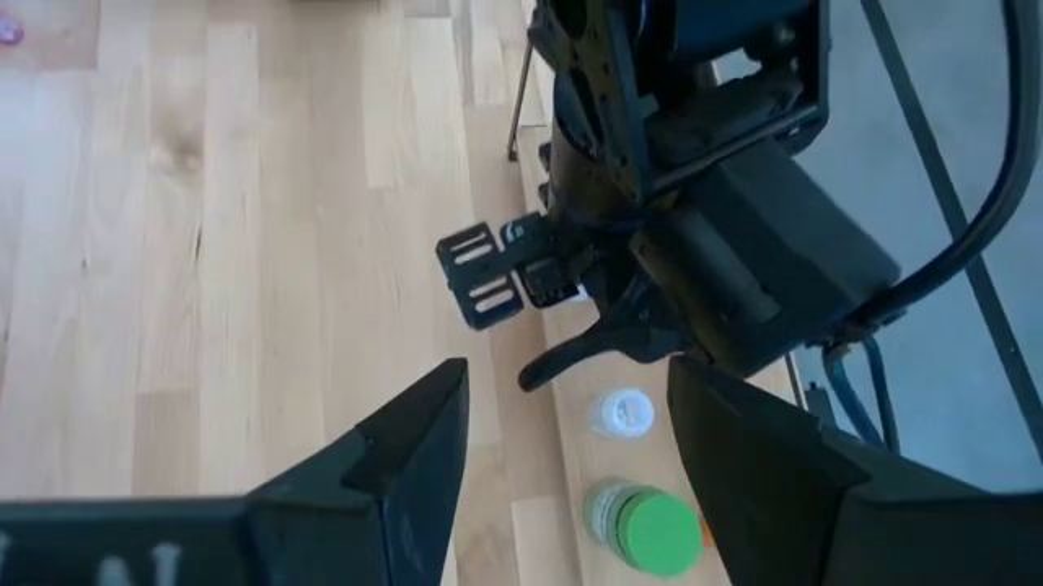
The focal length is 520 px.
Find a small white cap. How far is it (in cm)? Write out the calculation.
Location: (620, 412)
Endpoints: (594, 413), (654, 413)
Apparent size = 654 - 594 = 60 px
Physical size ≈ 4.1 cm
Depth = focal length × physical size / apparent size = 520 × 4.1 / 60 = 35.5 cm
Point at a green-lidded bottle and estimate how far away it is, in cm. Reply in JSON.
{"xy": [651, 529], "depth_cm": 30.0}
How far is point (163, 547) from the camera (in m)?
0.034
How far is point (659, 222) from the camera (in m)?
0.170
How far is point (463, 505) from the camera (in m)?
0.419
